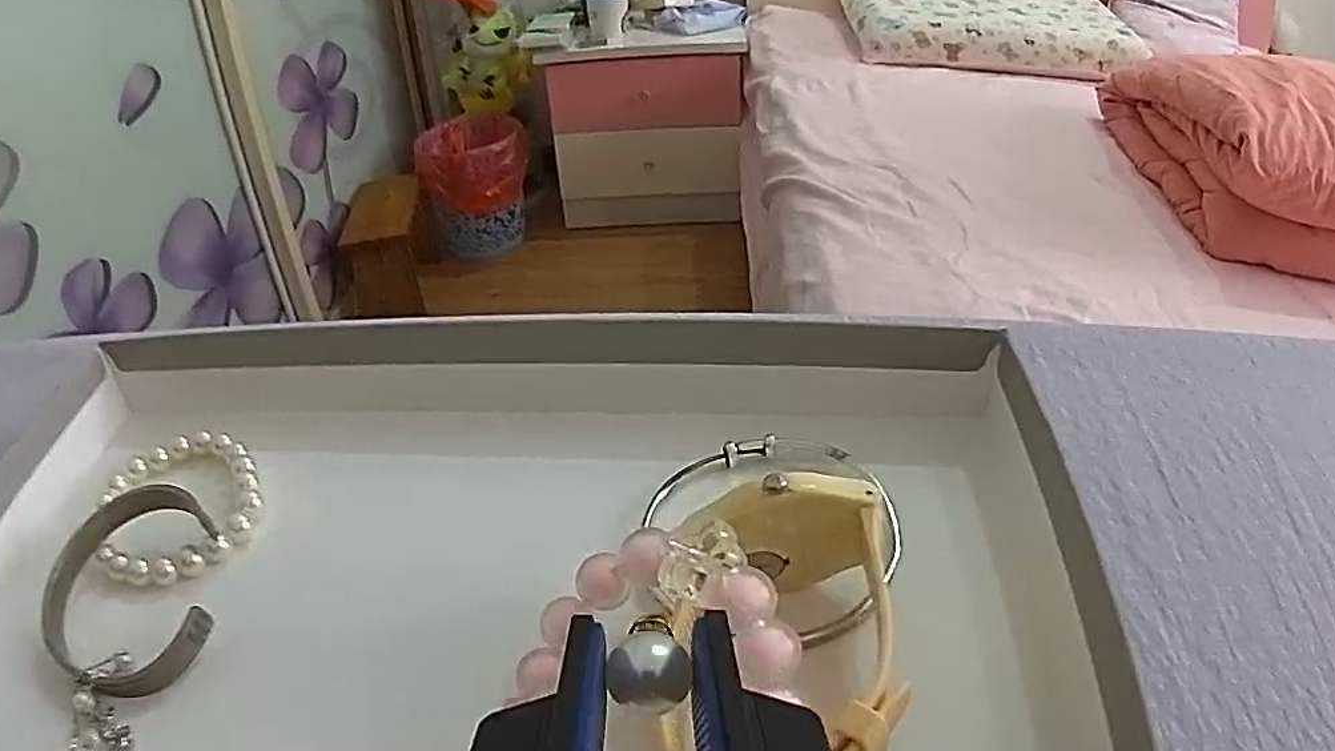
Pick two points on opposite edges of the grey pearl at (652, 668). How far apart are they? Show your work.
Actual size ≈ 1.3 cm
Endpoints: (619, 703), (677, 644)
Size in the image = √((677 - 619)² + (703 - 644)²) = 83 px
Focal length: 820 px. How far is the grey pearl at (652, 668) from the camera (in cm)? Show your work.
Distance from the camera = focal length · actual size / size in the image = 820 · 1.3 / 83 = 12.8 cm
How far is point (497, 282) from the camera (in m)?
1.777
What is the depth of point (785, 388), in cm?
24.9
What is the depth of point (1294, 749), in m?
0.149
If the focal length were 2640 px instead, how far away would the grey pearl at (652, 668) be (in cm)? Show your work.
Distance from the camera = focal length · actual size / size in the image = 2640 · 1.3 / 83 = 41.3 cm
